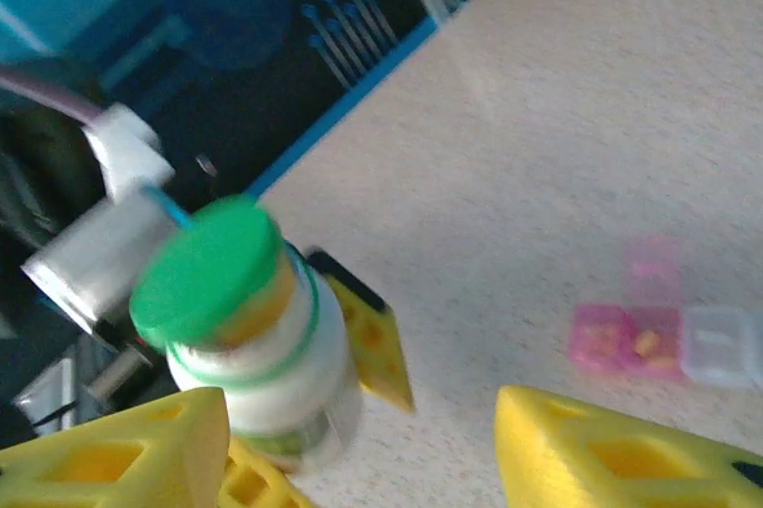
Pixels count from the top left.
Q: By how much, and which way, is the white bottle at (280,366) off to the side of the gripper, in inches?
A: 0.7 in to the left
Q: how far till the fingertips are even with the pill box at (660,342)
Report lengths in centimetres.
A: 14.9 cm
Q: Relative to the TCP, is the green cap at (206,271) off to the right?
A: no
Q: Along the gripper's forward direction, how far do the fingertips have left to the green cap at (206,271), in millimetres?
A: 28 mm
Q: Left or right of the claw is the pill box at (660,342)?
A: right
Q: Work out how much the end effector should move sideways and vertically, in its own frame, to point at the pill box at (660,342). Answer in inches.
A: 6.5 in to the right, 4.2 in down
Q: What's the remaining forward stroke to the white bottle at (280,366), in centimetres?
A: 2.6 cm
